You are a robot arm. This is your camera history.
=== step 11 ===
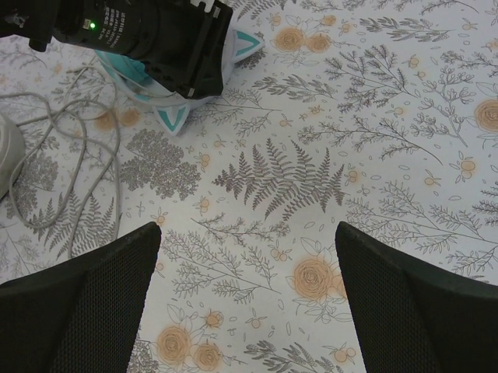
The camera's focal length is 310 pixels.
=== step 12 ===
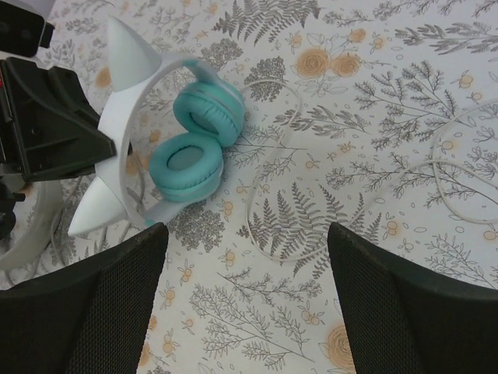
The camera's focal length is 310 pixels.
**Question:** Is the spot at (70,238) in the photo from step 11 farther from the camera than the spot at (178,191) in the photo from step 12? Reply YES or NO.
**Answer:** YES.

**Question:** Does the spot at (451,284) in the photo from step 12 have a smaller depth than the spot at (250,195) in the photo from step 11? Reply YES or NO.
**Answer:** YES.

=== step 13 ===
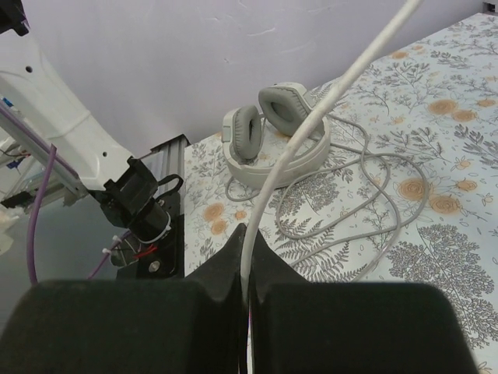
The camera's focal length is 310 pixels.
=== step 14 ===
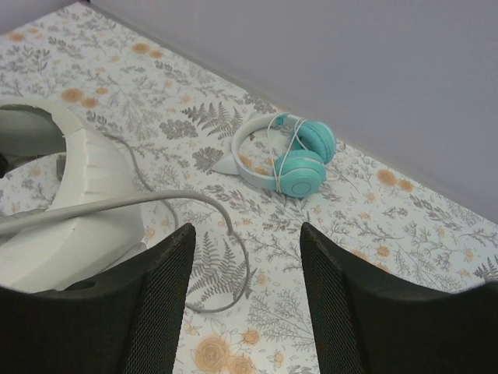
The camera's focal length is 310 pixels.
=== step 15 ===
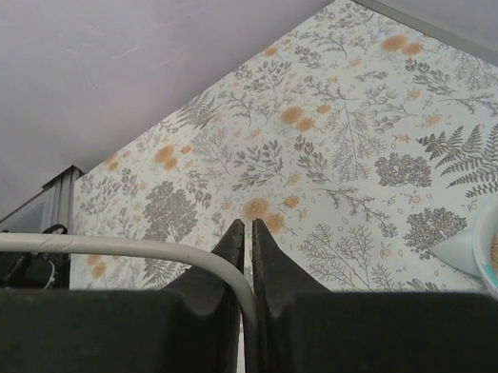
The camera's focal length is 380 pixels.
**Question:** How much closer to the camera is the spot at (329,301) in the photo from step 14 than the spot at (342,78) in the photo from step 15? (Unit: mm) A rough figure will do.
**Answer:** 511 mm.

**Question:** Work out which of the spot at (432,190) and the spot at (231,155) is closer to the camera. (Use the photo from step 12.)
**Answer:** The spot at (432,190).

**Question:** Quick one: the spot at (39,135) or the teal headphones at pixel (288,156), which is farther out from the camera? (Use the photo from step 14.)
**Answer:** The teal headphones at pixel (288,156).

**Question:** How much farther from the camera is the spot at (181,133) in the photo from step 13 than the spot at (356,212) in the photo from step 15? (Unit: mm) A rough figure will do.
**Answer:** 311 mm.

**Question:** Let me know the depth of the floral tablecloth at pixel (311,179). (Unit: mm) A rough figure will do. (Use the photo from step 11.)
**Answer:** Roughly 356 mm.

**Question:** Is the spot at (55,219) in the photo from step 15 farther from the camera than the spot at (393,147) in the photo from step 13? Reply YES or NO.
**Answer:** YES.

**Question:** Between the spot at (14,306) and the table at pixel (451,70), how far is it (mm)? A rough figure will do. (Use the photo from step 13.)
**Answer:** Roughly 891 mm.

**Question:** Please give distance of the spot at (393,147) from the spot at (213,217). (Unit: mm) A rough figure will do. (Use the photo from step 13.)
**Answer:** Roughly 302 mm.

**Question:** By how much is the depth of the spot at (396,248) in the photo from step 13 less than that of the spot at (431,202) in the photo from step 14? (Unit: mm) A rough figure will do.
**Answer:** 243 mm.

